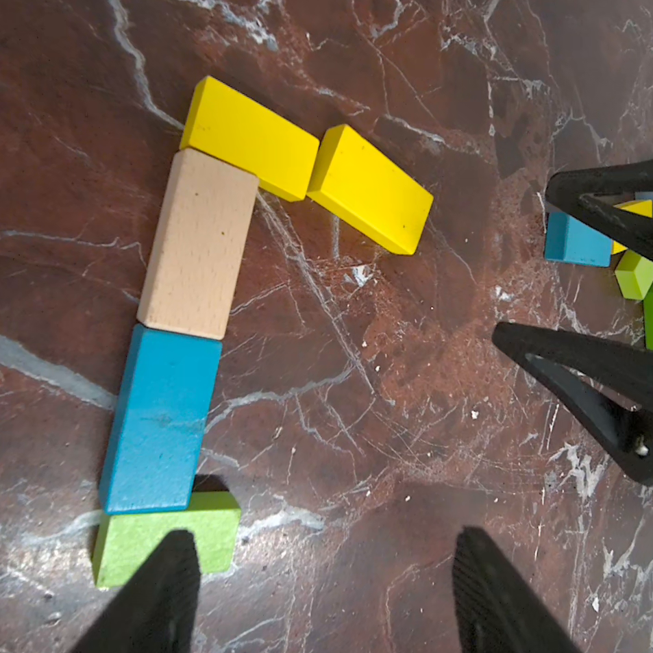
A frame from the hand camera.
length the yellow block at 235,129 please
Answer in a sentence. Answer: That's around 2.0 in.
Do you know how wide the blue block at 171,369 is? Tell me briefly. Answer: roughly 1.2 in
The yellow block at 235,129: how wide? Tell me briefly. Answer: About 0.9 in across.
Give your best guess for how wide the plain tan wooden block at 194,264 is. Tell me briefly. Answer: About 1.2 in across.
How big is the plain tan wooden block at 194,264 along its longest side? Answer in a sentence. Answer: I'd guess 2.3 in.
